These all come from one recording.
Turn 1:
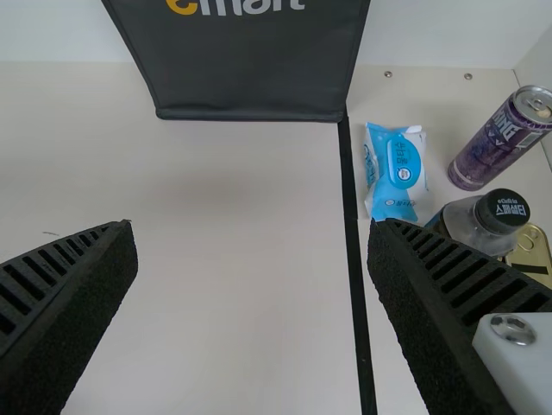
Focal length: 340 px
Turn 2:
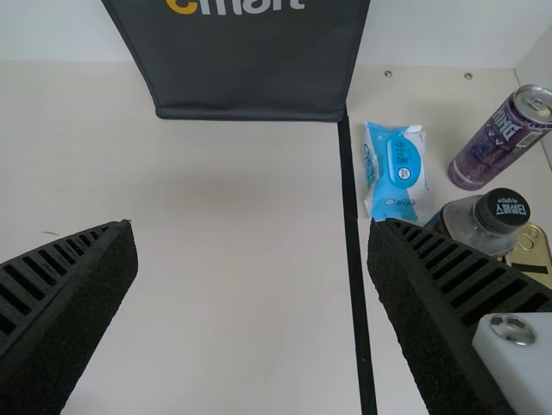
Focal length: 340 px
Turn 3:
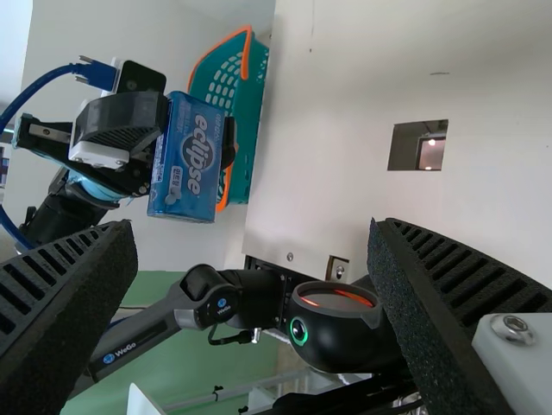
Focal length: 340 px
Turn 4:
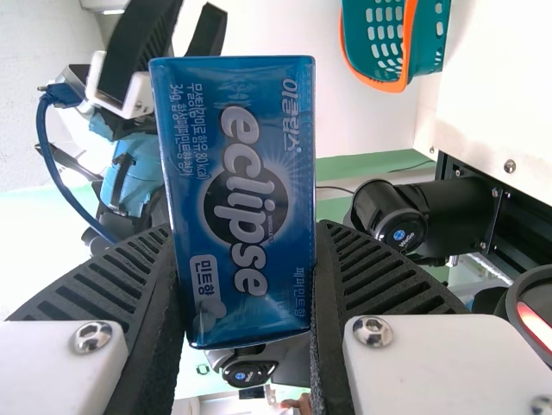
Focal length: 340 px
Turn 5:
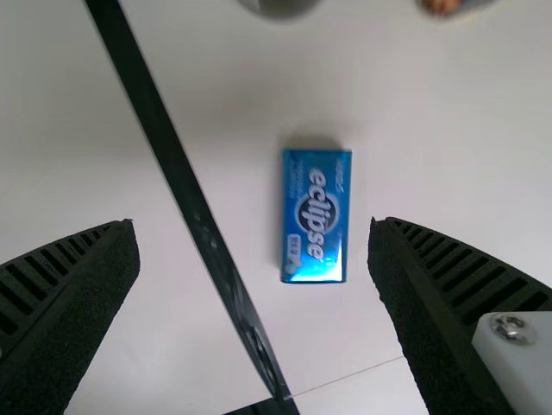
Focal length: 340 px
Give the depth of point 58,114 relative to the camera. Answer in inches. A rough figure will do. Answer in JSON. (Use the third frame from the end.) {"answer_in": 29}
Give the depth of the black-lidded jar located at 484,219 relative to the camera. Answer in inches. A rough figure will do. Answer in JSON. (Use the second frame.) {"answer_in": 12}
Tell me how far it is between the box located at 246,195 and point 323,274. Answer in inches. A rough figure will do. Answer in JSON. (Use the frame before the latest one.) {"answer_in": 1}
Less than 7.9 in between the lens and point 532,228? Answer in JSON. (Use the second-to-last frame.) {"answer": false}
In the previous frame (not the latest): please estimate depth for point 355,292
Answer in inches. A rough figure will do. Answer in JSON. {"answer_in": 3}
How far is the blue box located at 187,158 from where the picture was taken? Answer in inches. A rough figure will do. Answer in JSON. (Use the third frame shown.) {"answer_in": 8}
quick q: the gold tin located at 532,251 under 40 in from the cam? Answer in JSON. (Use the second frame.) {"answer": true}
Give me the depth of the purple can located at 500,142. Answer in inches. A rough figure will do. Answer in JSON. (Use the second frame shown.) {"answer_in": 15}
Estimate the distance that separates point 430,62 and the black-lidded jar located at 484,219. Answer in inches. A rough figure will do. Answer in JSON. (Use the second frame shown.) {"answer_in": 16}
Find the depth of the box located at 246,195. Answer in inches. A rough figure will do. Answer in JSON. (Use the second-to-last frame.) {"answer_in": 3}
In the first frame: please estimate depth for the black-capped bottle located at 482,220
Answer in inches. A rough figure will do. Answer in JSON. {"answer_in": 12}
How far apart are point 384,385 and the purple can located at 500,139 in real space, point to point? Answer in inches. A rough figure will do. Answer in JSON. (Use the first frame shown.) {"answer_in": 12}
